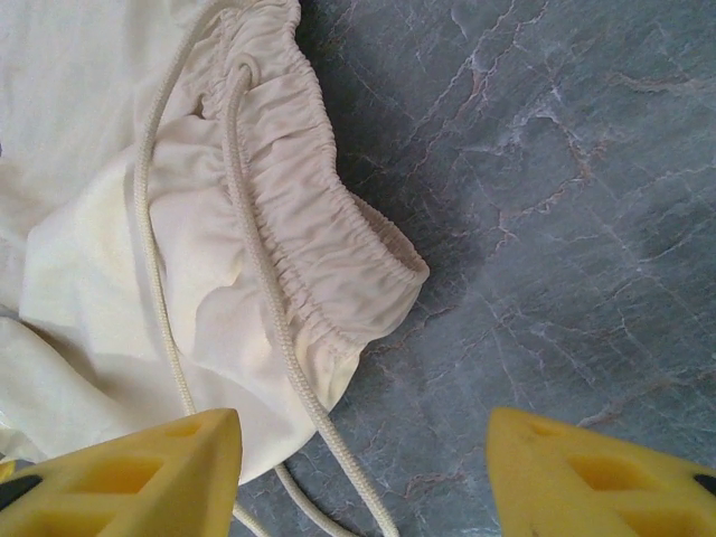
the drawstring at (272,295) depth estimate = 14.9 centimetres.
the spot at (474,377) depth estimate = 15.9 centimetres.
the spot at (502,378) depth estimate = 15.3 centimetres.
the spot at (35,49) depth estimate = 35.1 centimetres.
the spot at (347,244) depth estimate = 14.0 centimetres.
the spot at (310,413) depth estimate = 15.3 centimetres.
